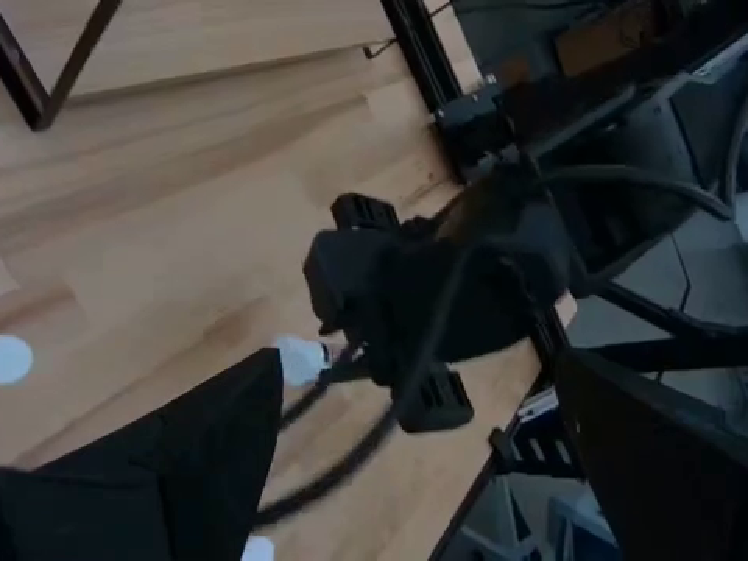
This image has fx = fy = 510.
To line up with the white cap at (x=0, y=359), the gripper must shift left.
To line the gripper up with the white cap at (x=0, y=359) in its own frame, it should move 0.209 m to the left and 0.070 m down.
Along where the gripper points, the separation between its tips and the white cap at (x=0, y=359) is 0.135 m.
